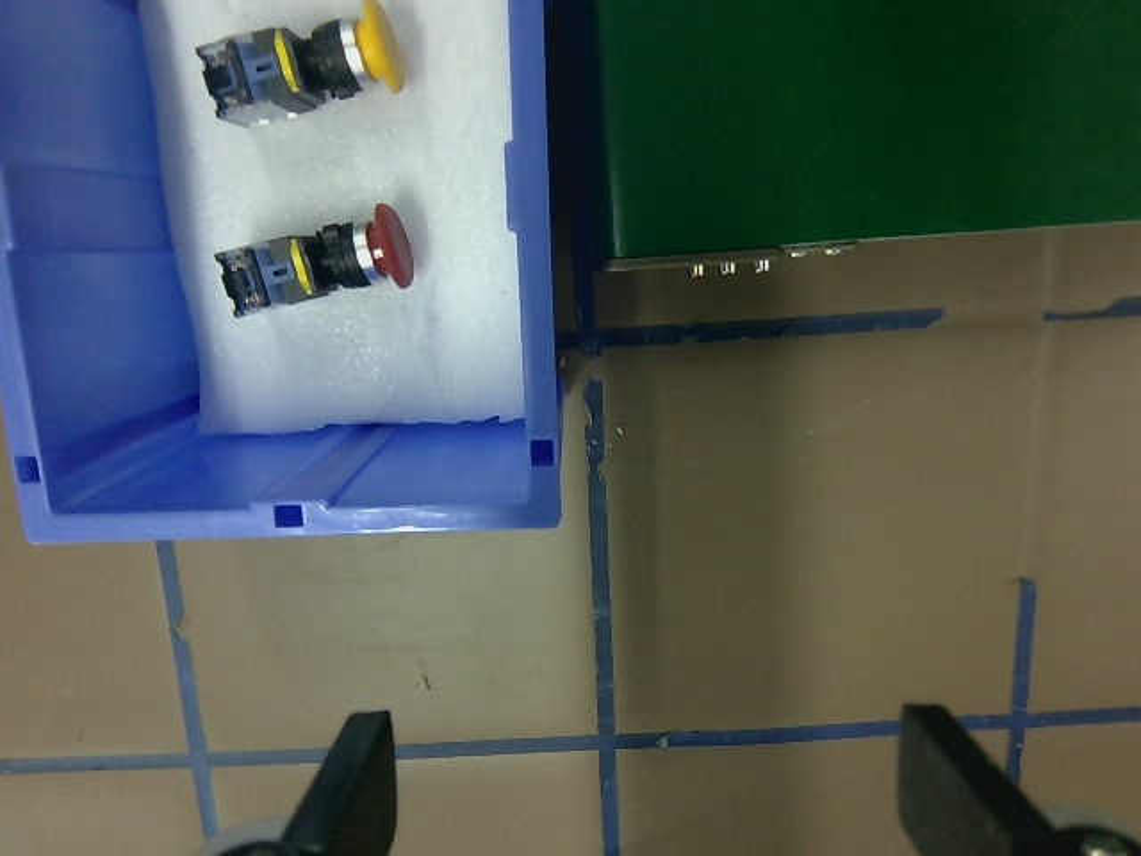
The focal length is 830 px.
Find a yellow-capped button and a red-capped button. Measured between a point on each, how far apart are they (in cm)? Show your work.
Yellow-capped button: at (305, 63), depth ≈ 34.7 cm
Red-capped button: at (320, 268), depth ≈ 36.4 cm
Gap across the image ≈ 8.3 cm
Depth gap = 36.4 - 34.7 = 1.7 cm
Straight-line distance = √(gap across the image² + depth gap²) = √(8.3² + 1.7²) = 8.5 cm
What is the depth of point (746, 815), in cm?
49.8
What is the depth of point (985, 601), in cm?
46.7
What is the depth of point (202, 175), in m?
0.381
